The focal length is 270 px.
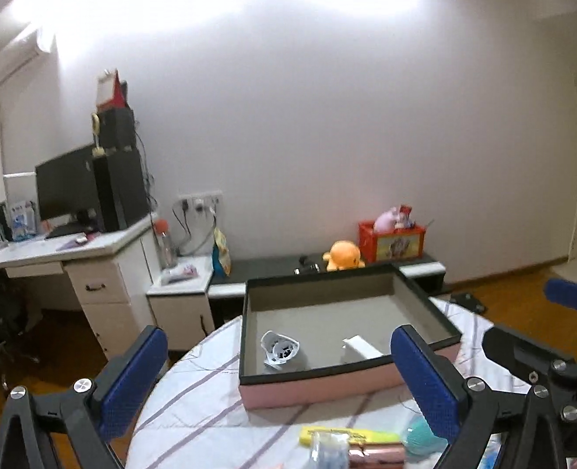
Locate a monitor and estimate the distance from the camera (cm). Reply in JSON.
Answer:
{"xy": [69, 188], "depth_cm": 112.4}

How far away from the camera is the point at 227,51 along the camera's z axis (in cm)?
116.4

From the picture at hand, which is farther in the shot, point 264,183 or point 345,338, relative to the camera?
point 264,183

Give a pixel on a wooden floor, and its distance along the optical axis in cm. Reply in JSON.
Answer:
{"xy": [64, 355], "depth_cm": 116.8}

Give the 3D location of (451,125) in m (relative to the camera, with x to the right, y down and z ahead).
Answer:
(1.020, -0.693, 1.369)

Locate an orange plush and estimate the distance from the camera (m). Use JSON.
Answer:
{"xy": [343, 256], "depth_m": 1.230}

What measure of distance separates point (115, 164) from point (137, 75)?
600 millimetres

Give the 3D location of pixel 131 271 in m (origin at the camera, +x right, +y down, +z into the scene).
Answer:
(-0.673, 0.153, 1.012)

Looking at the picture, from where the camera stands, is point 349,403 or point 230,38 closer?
point 349,403

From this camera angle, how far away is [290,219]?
4.797 ft

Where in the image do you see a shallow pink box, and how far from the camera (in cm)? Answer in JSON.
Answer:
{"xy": [318, 388], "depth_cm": 26.5}

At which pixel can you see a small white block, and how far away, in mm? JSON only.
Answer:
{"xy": [365, 346], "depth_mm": 307}

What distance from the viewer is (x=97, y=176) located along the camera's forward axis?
97.0 cm

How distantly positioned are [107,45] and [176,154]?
36.13 inches

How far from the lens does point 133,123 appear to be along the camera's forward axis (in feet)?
3.74

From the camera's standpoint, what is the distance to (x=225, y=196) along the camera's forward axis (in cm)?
139.6

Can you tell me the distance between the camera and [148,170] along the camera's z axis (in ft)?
4.30

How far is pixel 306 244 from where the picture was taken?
1.51 meters

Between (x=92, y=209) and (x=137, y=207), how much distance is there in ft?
1.04

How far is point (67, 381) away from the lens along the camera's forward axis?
0.97m

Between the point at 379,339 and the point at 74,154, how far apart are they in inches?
63.09

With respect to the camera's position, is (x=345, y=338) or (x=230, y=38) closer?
(x=345, y=338)
